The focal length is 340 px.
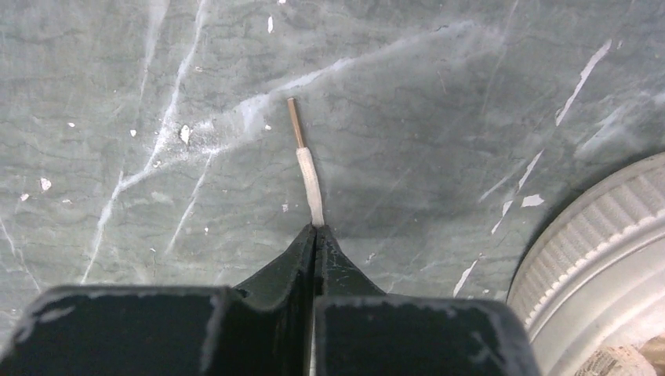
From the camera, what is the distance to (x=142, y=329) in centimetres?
3.2

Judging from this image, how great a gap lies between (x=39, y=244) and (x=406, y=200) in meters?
0.170

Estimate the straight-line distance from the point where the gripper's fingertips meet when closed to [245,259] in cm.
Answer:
4.0

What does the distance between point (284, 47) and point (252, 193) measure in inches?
2.36

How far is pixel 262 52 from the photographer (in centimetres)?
11.5

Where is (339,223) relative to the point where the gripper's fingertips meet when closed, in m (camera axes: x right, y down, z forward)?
(0.010, -0.003, 0.000)

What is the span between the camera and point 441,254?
0.158 m

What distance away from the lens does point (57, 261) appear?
0.161 m

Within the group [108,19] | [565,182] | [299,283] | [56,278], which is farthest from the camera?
[56,278]

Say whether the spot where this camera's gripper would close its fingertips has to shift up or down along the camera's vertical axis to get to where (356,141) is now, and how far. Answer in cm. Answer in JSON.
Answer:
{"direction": "up", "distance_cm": 3.6}

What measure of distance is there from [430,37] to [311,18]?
0.132 feet

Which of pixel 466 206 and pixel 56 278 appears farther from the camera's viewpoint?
pixel 56 278

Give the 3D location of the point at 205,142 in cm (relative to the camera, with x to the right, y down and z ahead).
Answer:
(-4.9, -1.9, 13.1)

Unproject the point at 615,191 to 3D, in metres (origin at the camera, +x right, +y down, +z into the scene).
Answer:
(0.100, 0.000, 0.118)

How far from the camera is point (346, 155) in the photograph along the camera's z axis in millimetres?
134

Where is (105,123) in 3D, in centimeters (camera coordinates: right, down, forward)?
(-8.6, -2.5, 12.8)

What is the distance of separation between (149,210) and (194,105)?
0.178 feet

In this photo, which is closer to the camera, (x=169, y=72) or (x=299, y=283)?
(x=299, y=283)

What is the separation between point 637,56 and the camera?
11.5cm

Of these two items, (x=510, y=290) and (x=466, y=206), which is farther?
(x=510, y=290)

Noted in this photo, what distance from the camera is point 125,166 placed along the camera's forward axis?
0.137 meters

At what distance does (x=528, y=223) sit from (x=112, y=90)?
0.177 metres

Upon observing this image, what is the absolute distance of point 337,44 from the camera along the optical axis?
114 mm

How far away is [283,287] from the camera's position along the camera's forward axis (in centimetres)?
8.0

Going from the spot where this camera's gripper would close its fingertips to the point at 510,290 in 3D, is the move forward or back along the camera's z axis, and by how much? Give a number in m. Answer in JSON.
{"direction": "forward", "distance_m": 0.019}

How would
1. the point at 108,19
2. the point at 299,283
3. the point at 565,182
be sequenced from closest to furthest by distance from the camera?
the point at 299,283 < the point at 108,19 < the point at 565,182

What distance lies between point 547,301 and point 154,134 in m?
0.171
